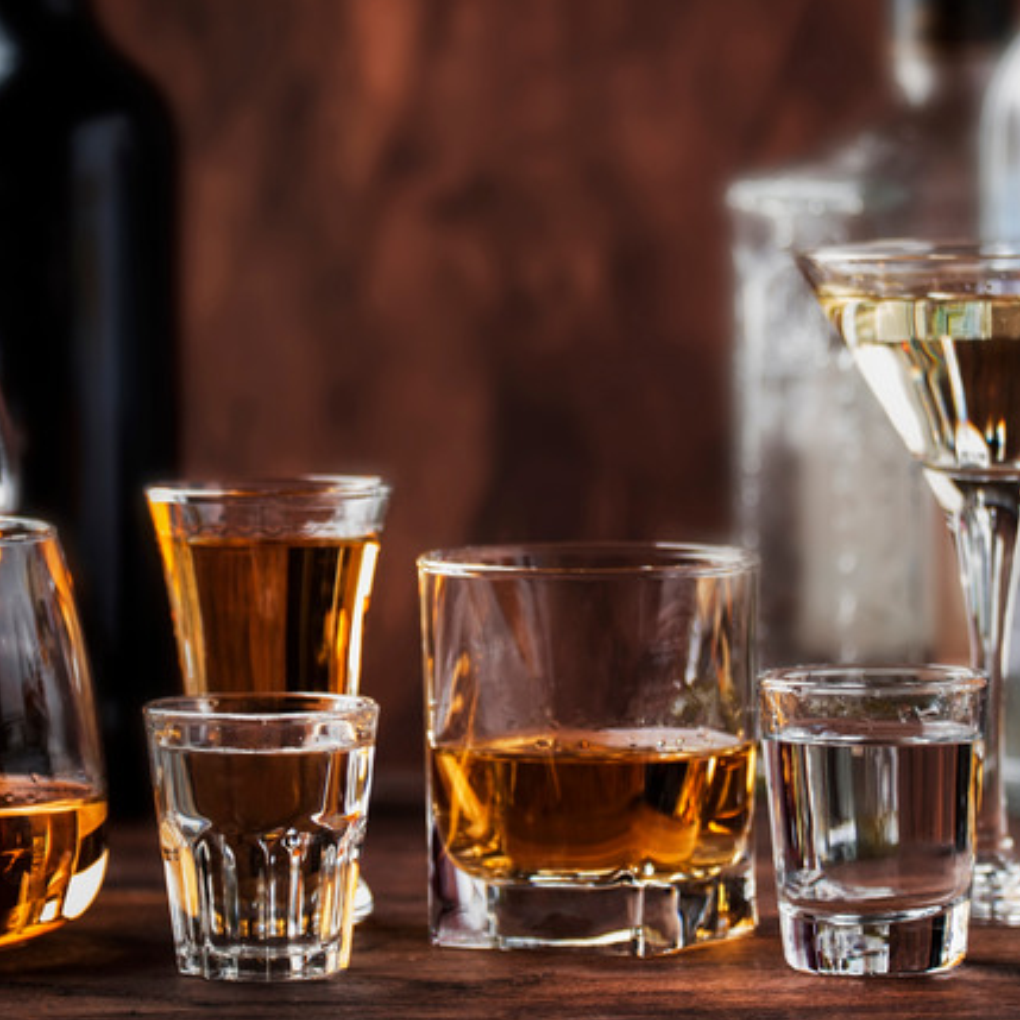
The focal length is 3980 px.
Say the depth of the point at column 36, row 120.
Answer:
Approx. 105.7 cm
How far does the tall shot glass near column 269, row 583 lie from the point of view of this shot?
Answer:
Approx. 92.0 cm
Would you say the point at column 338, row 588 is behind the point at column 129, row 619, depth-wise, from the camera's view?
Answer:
Nope
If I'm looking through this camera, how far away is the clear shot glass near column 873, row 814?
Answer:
Approx. 84.5 cm
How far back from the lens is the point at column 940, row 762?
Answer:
Approx. 84.9 cm
